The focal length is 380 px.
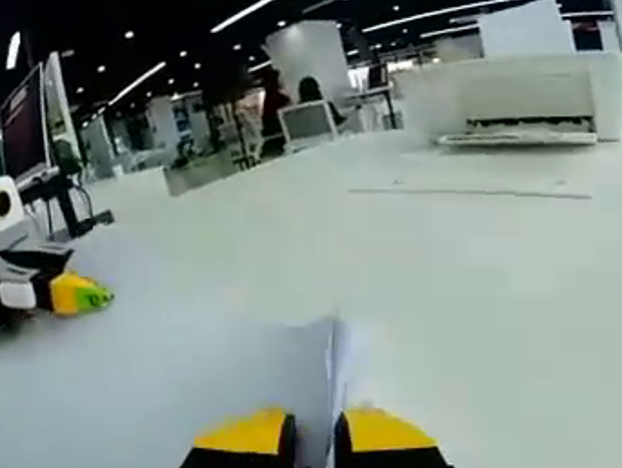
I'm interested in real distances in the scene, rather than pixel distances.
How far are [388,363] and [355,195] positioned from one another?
316 millimetres

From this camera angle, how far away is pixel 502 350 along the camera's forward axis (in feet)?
0.486

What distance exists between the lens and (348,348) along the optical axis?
0.589 feet

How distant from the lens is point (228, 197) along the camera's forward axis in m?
0.648

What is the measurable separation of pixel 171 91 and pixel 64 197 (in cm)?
497.8

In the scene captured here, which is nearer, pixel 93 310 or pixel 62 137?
pixel 93 310

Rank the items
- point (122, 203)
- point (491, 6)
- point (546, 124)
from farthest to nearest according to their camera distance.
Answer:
point (491, 6), point (122, 203), point (546, 124)

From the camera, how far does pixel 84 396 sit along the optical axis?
17.4cm

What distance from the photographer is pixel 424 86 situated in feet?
2.091

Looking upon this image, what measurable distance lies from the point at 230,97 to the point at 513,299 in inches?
210.61

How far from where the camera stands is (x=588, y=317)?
0.147 metres

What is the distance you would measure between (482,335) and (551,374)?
42mm

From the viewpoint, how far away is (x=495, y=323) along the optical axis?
0.168m

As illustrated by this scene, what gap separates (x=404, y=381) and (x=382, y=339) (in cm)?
3.4

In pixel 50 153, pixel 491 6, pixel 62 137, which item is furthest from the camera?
pixel 491 6

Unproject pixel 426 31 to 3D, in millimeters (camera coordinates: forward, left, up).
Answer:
(5262, -1819, 3198)

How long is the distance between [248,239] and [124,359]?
19.9 cm

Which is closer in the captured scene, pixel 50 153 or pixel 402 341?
pixel 402 341

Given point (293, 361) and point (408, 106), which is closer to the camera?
point (293, 361)

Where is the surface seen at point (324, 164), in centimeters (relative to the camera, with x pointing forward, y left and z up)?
(75.4, -2.7, 13.8)

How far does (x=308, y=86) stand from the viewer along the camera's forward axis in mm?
3151

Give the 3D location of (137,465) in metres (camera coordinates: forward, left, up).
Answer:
(0.124, 0.071, -0.094)

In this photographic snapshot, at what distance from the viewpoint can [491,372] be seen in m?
0.138
